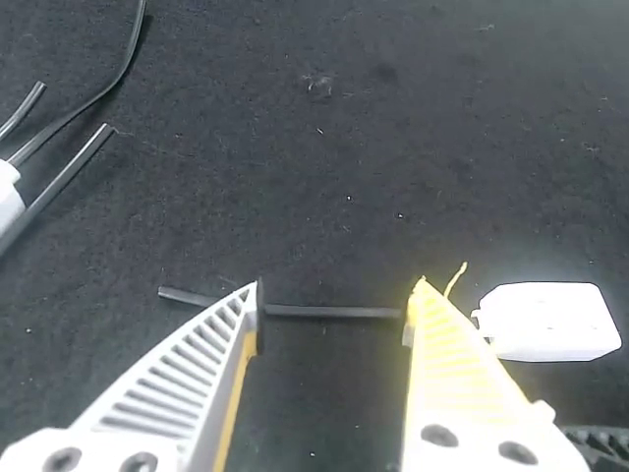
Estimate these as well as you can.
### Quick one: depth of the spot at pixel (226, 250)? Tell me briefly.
Roughly 20.1 cm from the viewpoint.

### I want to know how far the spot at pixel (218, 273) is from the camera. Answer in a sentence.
Its depth is about 19.5 cm.

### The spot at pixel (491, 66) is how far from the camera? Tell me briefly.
Close to 29.9 cm.

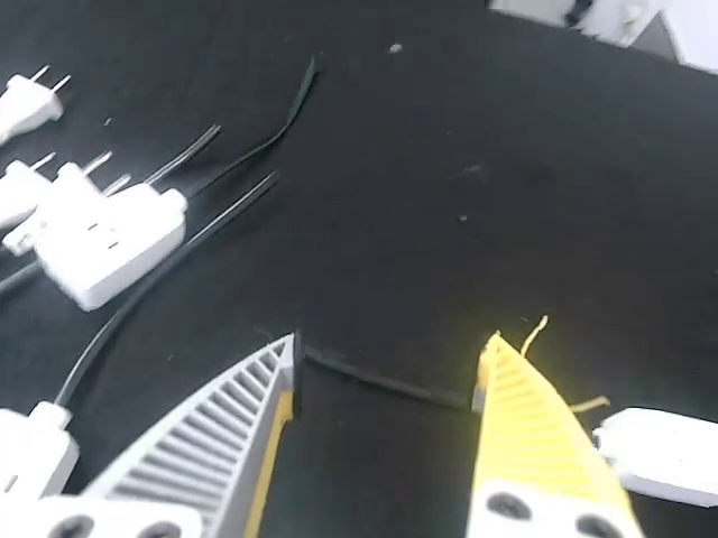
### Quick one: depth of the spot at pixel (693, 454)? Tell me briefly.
Roughly 20.0 cm from the viewpoint.

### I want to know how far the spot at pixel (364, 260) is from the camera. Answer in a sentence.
Its depth is about 24.2 cm.

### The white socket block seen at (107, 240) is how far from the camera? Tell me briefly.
Close to 19.6 cm.

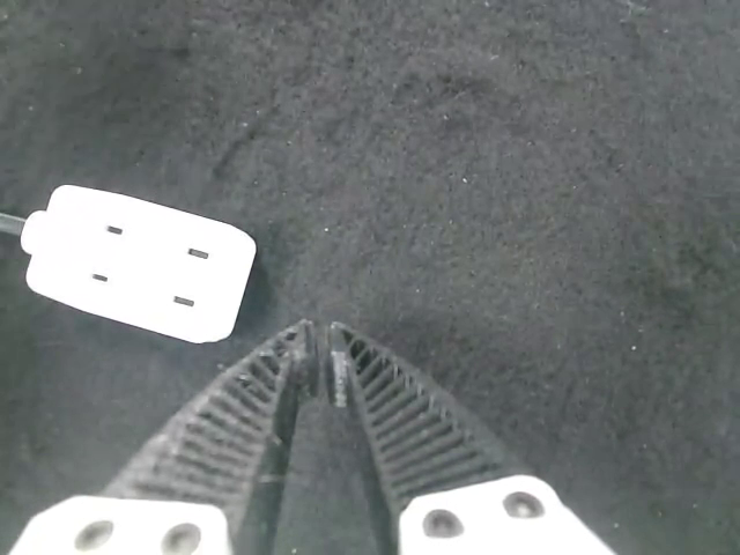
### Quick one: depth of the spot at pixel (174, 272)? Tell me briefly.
Roughly 13.0 cm from the viewpoint.

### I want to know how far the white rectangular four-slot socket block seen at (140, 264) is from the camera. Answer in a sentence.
Its depth is about 13.0 cm.

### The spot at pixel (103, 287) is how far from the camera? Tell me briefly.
Close to 12.9 cm.

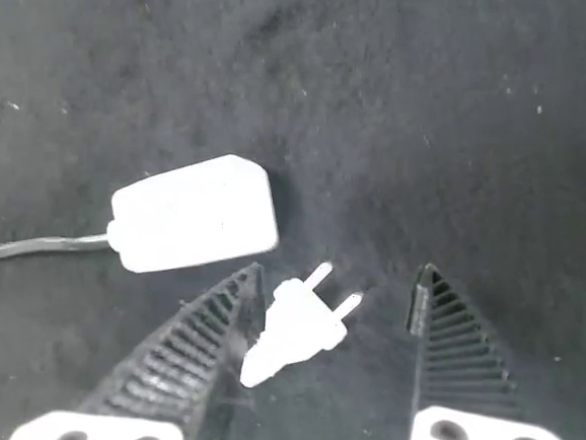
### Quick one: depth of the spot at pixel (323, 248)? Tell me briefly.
Roughly 15.1 cm from the viewpoint.

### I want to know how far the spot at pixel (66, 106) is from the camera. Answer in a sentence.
Its depth is about 18.5 cm.

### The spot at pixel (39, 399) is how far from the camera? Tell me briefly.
Close to 19.3 cm.

